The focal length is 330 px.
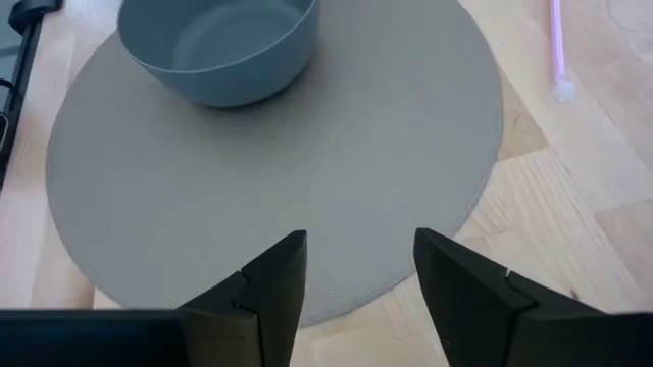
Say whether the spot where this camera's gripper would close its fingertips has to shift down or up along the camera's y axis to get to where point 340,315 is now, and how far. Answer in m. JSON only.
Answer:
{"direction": "down", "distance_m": 0.061}

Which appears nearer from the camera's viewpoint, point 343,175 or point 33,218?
point 343,175

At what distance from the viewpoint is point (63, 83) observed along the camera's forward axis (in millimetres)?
328

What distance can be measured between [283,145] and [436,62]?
0.14 meters

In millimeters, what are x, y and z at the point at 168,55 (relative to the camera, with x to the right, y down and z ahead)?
(-144, -118, 297)

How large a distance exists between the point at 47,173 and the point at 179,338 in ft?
1.09

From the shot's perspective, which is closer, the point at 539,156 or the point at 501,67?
the point at 539,156

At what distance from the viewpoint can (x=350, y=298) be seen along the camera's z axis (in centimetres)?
20.4

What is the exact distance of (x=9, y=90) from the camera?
336 millimetres

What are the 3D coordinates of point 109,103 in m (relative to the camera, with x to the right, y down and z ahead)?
(-0.203, -0.077, 0.305)

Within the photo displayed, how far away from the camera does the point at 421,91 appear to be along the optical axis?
0.26m

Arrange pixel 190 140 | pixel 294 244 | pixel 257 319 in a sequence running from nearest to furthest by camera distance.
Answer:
pixel 257 319
pixel 294 244
pixel 190 140

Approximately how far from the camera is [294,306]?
84 millimetres

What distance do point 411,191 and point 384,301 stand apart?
0.08 m

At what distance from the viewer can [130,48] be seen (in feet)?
0.82

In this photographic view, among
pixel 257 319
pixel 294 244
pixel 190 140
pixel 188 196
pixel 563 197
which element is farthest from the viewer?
pixel 190 140

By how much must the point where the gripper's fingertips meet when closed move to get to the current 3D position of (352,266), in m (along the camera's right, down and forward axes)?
(0.005, 0.033, 0.103)

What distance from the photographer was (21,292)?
9.34 inches

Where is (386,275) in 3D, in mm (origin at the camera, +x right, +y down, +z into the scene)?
(37, 56, 207)

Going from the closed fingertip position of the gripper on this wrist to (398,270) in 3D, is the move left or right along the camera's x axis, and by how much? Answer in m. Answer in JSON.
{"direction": "right", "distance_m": 0.034}

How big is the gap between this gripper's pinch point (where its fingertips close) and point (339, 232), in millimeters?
114

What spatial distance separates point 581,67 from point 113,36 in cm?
44.0

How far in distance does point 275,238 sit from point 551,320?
19.1 centimetres

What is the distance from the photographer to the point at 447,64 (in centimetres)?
27.1

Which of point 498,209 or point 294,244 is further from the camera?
point 498,209

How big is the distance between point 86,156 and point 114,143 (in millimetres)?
27

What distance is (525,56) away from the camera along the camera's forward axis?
0.867ft
